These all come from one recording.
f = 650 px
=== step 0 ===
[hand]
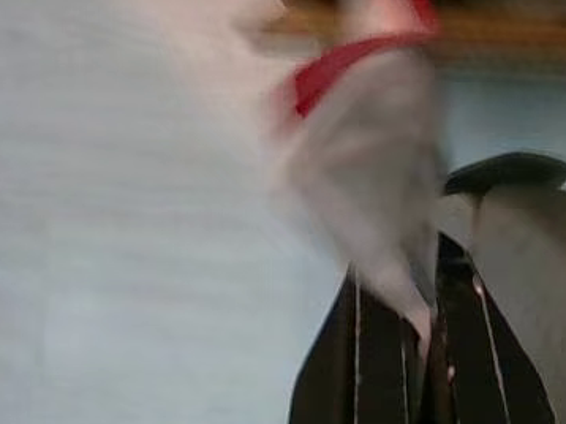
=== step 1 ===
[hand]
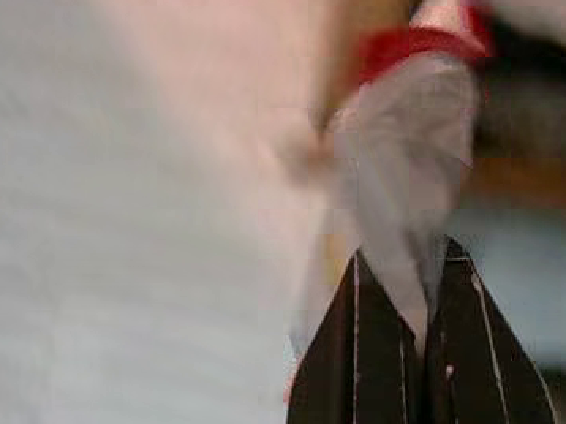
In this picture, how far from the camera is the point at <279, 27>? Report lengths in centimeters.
60cm.

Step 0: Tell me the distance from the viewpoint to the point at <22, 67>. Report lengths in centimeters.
62cm.

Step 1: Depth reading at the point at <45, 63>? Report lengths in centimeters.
64cm.

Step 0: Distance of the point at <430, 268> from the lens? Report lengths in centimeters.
8cm.

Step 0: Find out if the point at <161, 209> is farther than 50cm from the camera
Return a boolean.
True

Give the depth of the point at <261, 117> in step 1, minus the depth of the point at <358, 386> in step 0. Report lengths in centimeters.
53cm.

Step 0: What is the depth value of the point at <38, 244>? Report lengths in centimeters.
65cm.

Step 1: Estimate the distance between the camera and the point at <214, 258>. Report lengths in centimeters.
62cm.

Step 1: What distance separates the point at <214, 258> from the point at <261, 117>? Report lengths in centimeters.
14cm.

